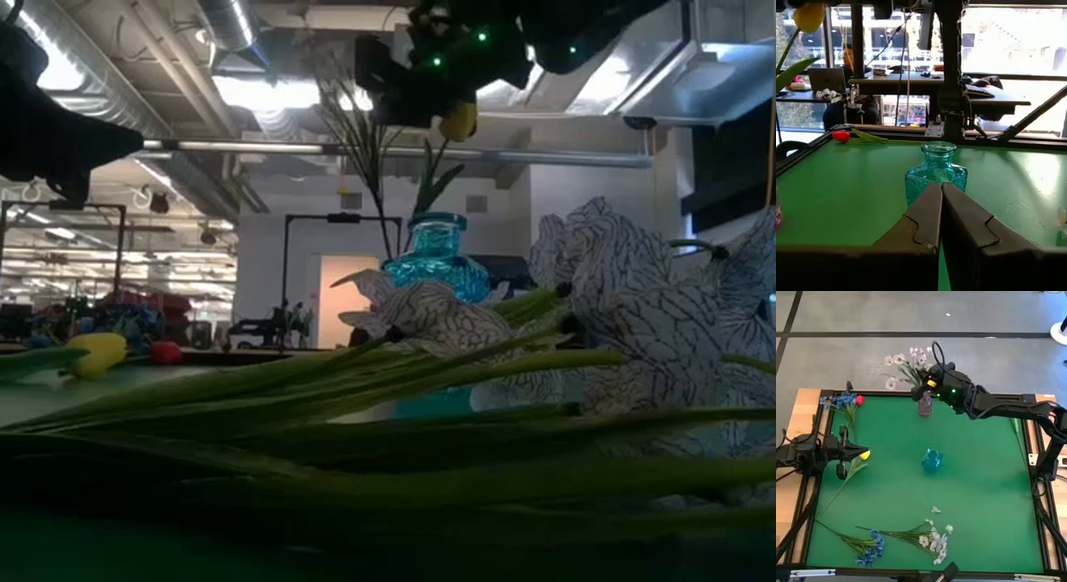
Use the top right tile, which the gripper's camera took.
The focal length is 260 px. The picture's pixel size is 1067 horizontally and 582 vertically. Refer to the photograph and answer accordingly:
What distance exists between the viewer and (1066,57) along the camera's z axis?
3362mm

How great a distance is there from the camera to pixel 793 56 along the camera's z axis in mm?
3365

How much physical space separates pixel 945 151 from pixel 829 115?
2.382 m

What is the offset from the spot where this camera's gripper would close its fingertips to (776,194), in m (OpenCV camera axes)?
(-0.216, 0.050, 0.259)

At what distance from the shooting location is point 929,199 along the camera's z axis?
3.36 inches

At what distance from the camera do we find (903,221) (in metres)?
0.070

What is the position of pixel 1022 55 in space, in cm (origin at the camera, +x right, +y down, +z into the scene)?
(129.2, -115.8, 338.2)

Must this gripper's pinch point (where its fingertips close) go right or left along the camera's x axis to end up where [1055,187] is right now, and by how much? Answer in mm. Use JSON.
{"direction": "right", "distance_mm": 264}

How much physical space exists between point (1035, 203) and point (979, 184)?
11.0 centimetres

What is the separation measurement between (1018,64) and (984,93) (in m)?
2.535

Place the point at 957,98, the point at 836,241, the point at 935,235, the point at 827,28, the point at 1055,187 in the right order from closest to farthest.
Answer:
the point at 935,235, the point at 836,241, the point at 1055,187, the point at 957,98, the point at 827,28

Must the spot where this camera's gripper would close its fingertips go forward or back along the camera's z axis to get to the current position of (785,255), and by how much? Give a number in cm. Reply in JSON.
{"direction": "back", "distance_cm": 7.6}

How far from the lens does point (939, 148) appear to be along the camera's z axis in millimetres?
348

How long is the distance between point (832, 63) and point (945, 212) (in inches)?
142.37

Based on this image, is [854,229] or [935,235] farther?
[854,229]

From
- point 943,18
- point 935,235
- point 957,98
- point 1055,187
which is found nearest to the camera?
point 935,235

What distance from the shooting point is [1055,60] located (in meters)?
3.382

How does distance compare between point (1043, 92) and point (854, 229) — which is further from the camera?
point (1043, 92)

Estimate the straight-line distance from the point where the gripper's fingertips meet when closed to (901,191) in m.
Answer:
0.391

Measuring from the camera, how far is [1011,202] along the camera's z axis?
47.1cm

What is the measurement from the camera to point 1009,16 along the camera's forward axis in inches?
128.11

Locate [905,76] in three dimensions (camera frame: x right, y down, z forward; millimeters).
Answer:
(-70, -306, 1162)

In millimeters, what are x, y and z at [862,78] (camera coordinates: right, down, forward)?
(-261, -296, 1147)

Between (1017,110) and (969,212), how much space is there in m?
1.205

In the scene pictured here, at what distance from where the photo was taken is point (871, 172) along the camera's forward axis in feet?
1.850

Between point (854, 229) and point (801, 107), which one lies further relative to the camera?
point (801, 107)

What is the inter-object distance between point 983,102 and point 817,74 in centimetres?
177.0
